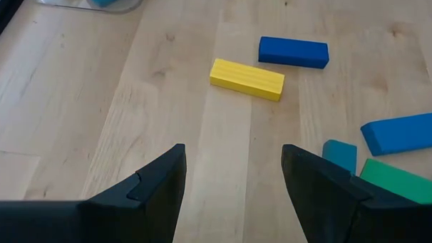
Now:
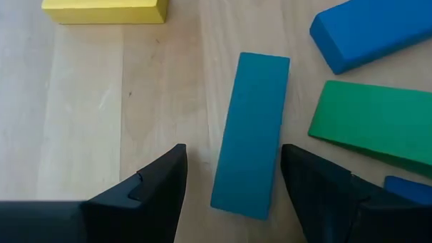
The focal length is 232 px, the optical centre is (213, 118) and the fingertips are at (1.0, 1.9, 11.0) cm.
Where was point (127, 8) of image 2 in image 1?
[262, 90]
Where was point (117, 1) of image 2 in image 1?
[257, 85]
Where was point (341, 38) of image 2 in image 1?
[380, 138]
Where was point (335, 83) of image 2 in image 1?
[372, 160]
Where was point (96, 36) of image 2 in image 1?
[234, 98]
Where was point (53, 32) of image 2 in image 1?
[205, 87]
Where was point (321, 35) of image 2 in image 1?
[368, 133]
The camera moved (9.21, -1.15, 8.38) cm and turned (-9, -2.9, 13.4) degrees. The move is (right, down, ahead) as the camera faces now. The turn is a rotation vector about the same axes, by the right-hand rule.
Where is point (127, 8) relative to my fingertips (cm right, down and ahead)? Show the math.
In image 1: (262, 90)
Lens distortion: small
Without the rotation = (262, 90) rotated by (9, 2.9, -13.4) degrees = (264, 39)
Parallax in x = 264 − 127 = 137 px
Pixels from centre = 264 − 213 = 51 px
Depth = (focal length × move right − pixels from centre × move ahead) ÷ parallax = (232 × 9.21 − 51 × 8.38) ÷ 137 = (2136.72 − 427.38) ÷ 137 = 1709.34 ÷ 137 = 12.5 cm
Right of the camera = (x − centre x) × depth ÷ focal length = (127 − 213) × 12.5 ÷ 232 = -4.6 cm
Down from the camera = (y − centre y) × depth ÷ focal length = (8 − 118) × 12.5 ÷ 232 = -5.9 cm
From the fingertips = (right, down, depth) − fingertips = (-4.6, -5.9, 12.5) − (1.0, 1.9, 11.0) = (-5.6, -7.8, 1.5) cm
Is that point where the fingertips would close? no
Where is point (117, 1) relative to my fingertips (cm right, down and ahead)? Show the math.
In image 1: (257, 85)
Lens distortion: small
Without the rotation = (257, 85) rotated by (9, 2.9, -13.4) degrees = (257, 35)
Parallax in x = 257 − 117 = 140 px
Pixels from centre = 257 − 213 = 44 px
Depth = (focal length × move right − pixels from centre × move ahead) ÷ parallax = (232 × 9.21 − 44 × 8.38) ÷ 140 = (2136.72 − 368.72) ÷ 140 = 1768 ÷ 140 = 12.6 cm
Right of the camera = (x − centre x) × depth ÷ focal length = (117 − 213) × 12.6 ÷ 232 = -5.2 cm
Down from the camera = (y − centre y) × depth ÷ focal length = (1 − 118) × 12.6 ÷ 232 = -6.4 cm
From the fingertips = (right, down, depth) − fingertips = (-5.2, -6.4, 12.6) − (1.0, 1.9, 11.0) = (-6.2, -8.3, 1.6) cm
Is that point where the fingertips would close? no
